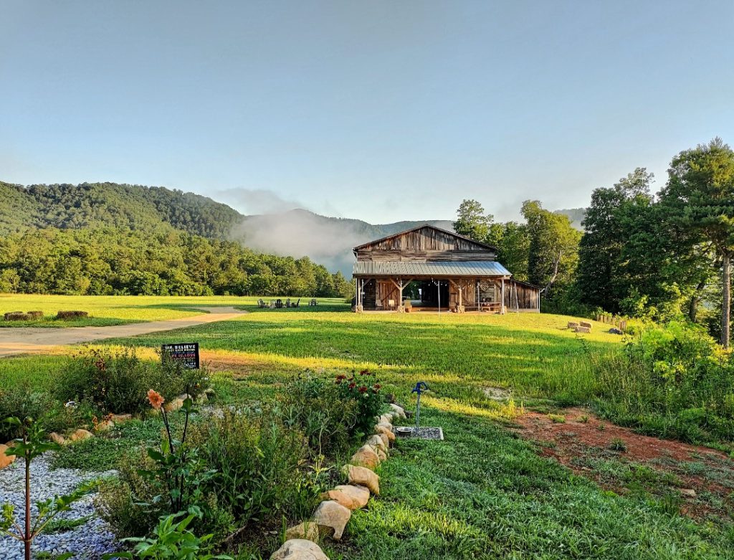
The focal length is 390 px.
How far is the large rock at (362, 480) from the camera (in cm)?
318.8
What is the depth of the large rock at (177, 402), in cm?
539.5
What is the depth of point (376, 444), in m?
4.082
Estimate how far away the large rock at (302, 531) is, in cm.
244.9
